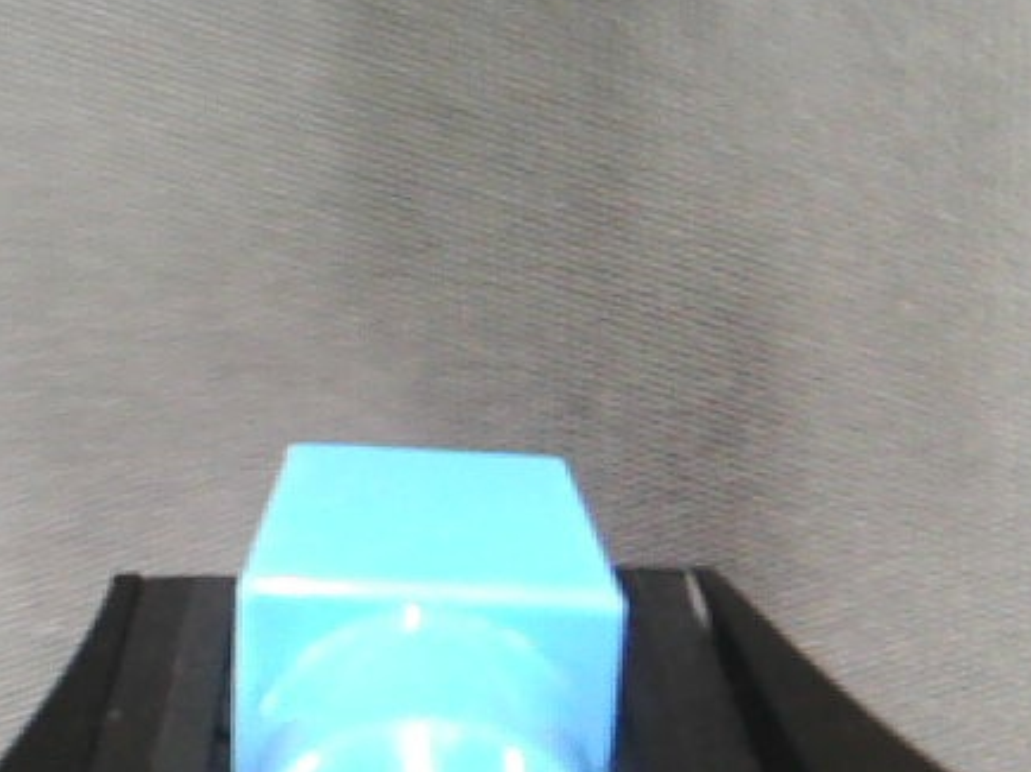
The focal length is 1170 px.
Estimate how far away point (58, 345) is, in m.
0.216
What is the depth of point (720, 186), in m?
0.201
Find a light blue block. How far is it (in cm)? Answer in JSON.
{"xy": [435, 611], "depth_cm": 8.7}
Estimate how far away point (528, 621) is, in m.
0.087
